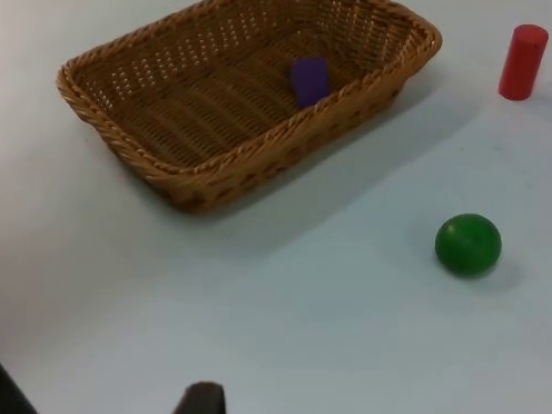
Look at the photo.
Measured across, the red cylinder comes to twenty-eight millimetres.
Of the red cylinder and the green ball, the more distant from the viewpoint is the red cylinder.
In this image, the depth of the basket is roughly six hundred thirty-six millimetres.
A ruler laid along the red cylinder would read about sixty-five millimetres.
